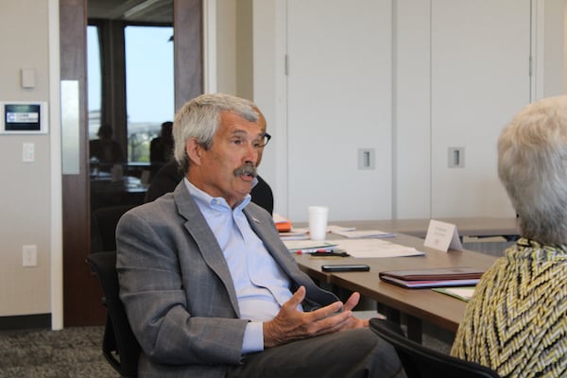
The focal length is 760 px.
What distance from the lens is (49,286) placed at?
4.93m

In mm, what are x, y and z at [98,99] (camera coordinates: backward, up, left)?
(-4996, 588, 1216)

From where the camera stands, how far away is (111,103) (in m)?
5.02

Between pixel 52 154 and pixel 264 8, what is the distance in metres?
1.65

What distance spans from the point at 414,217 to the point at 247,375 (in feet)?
11.9

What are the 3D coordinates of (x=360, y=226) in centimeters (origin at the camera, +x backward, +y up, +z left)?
(-397, -20, -40)

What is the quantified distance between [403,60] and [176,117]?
123 inches

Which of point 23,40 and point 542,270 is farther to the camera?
point 23,40

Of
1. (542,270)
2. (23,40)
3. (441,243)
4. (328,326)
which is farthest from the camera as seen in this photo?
(23,40)

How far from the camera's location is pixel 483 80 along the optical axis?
5410 mm

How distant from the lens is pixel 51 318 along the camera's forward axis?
16.3 feet

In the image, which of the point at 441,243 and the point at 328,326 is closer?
the point at 328,326

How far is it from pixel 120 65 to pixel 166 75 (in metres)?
0.32

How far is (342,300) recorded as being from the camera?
111 inches

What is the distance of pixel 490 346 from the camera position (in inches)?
50.1

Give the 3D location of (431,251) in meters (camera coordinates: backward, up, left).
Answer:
(-2.91, -0.24, -0.57)

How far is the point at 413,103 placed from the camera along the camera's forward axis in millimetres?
5262

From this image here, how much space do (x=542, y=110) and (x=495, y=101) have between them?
170 inches

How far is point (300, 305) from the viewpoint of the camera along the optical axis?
7.59 feet

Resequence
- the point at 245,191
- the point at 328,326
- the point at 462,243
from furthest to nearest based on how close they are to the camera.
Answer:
the point at 462,243 > the point at 245,191 > the point at 328,326

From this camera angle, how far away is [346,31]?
5.10m

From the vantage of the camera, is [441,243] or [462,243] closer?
[441,243]

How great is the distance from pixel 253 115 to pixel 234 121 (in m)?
0.07
